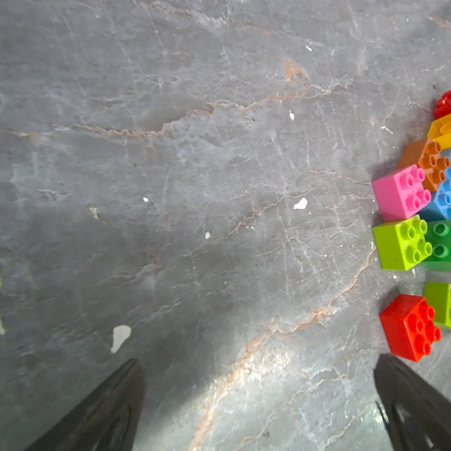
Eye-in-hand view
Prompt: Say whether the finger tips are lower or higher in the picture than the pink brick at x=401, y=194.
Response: lower

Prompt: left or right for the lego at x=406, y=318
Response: right

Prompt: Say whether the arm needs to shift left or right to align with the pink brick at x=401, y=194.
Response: right

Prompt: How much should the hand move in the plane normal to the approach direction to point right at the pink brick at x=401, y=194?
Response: right: 4 in, up: 1 in

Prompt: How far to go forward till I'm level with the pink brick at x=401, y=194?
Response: 4 in

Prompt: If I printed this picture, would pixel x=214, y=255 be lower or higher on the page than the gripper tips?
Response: higher

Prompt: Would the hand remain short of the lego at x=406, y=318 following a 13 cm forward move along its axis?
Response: no

